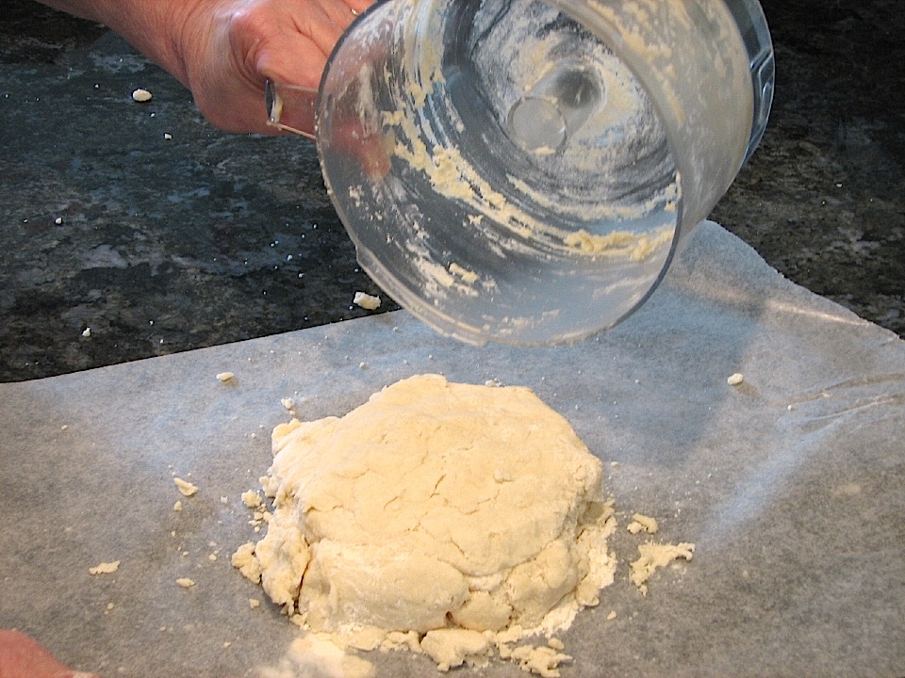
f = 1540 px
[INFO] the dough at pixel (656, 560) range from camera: 72.8cm
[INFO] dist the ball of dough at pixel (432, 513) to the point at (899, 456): 24.0cm
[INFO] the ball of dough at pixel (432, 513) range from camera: 71.4cm
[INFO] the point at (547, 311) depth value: 69.7cm
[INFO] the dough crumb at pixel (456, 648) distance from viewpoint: 68.8cm
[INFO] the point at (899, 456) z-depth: 77.0cm
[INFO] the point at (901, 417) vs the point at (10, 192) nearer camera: the point at (901, 417)
